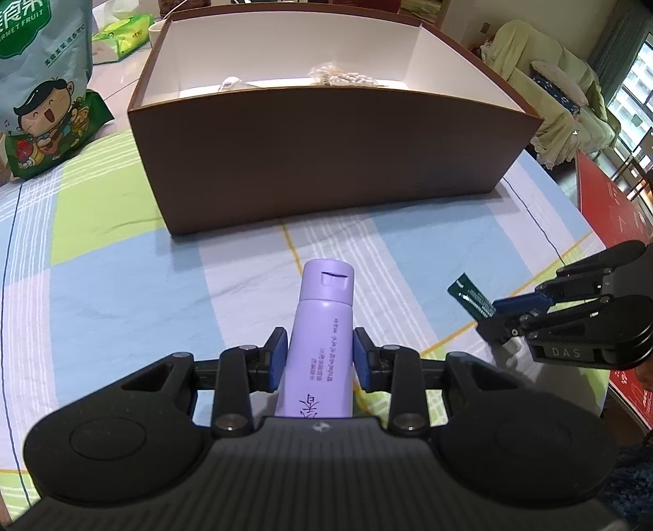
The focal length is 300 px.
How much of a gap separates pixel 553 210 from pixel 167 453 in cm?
45.4

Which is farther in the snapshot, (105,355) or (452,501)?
(105,355)

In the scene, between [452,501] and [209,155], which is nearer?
[452,501]

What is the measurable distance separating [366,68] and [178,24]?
25.8cm

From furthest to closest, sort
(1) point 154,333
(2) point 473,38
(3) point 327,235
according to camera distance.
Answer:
(2) point 473,38, (3) point 327,235, (1) point 154,333

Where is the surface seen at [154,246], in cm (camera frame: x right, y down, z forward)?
(-12.9, -1.1, 21.1)

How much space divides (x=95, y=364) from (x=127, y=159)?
0.653 ft

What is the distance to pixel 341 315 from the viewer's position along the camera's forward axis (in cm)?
14.1

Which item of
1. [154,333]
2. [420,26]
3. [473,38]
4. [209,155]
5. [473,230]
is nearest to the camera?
[209,155]

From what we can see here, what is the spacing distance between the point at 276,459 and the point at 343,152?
0.182 m

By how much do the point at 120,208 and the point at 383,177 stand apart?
0.739 ft

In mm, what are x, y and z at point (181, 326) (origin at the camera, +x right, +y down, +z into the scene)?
(-95, 45, 187)

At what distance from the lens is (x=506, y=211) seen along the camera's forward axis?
29.2 cm

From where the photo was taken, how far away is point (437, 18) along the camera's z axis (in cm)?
149.0

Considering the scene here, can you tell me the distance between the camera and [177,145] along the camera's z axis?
14.6 cm

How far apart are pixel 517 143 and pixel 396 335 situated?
8.33 inches

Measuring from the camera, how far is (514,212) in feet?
0.970

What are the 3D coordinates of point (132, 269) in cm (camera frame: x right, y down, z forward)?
(-14.4, 0.7, 19.9)

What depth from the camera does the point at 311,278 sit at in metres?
0.152

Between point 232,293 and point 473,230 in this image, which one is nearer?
point 232,293

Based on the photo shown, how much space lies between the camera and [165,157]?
0.150m

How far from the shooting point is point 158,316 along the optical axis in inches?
7.39

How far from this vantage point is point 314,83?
352 mm
